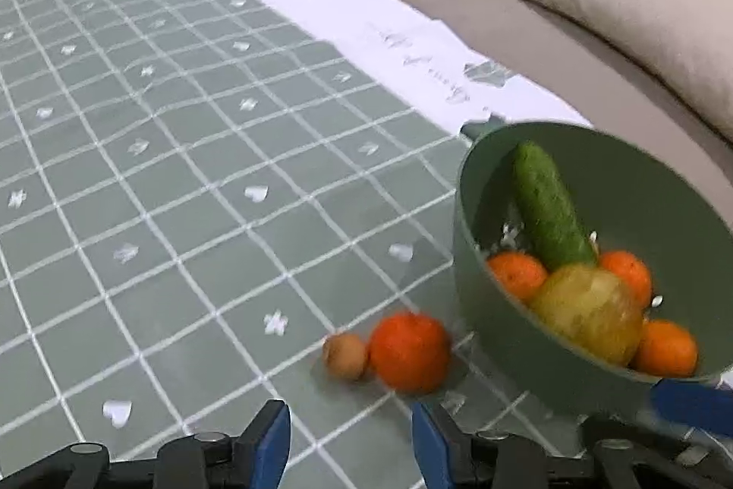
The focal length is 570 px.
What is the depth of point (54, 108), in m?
0.414
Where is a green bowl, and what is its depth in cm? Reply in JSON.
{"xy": [650, 181], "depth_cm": 34.5}
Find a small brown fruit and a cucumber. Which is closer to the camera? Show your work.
Small brown fruit: at (344, 356), depth ~ 28.7 cm
Cucumber: at (548, 208), depth ~ 32.3 cm
Comparison: 28.7 < 32.3
Answer: small brown fruit
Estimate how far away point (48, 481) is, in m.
0.083
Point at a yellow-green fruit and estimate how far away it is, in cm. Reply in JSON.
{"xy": [589, 314], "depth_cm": 24.6}
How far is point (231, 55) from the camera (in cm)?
49.2
